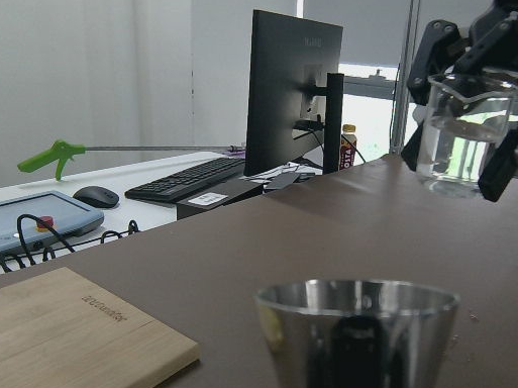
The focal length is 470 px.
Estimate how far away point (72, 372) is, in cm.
39.6
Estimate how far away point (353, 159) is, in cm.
142.0
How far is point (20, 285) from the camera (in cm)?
52.3
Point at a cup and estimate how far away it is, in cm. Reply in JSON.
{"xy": [355, 348], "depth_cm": 15.4}
